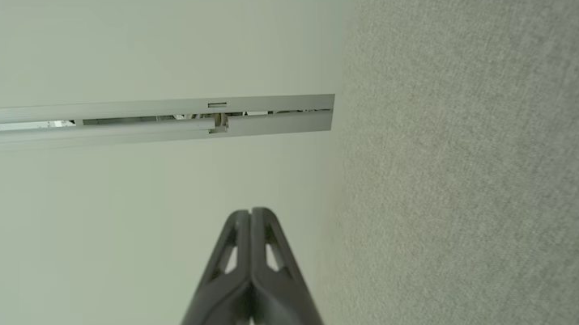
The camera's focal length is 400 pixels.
* **depth to the surface at (159, 262):** 909 mm
* **camera depth of the surface at (192, 114):** 760 mm
* **d(the surface at (450, 144), the surface at (555, 7)):** 78 mm
* **range to the surface at (555, 7):** 158 mm
* **additional distance the surface at (450, 144) beyond the surface at (552, 65):** 59 mm
* **the surface at (261, 52) range from camera:** 718 mm
* **distance from the surface at (372, 73) to the surface at (159, 262):** 759 mm
